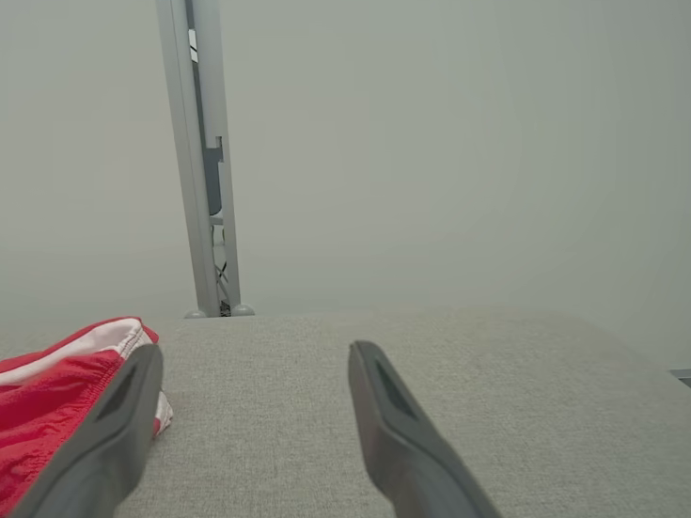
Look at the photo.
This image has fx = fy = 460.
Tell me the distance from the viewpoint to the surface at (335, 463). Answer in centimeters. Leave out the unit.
24.4
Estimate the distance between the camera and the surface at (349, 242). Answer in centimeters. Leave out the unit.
73.1
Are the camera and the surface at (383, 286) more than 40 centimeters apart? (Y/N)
Y
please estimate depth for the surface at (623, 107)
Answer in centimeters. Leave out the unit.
72.9
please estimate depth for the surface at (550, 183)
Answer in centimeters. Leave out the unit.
74.9
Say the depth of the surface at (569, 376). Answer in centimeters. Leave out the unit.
36.0
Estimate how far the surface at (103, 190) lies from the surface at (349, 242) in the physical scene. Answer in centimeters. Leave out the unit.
37.0
